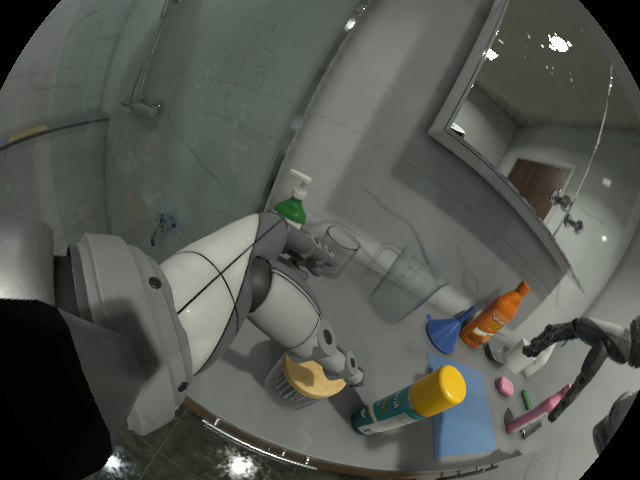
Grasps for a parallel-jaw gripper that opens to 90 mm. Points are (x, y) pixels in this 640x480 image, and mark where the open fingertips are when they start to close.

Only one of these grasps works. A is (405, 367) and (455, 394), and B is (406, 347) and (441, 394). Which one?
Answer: A

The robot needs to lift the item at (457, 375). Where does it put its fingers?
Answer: [[420, 369], [442, 420]]

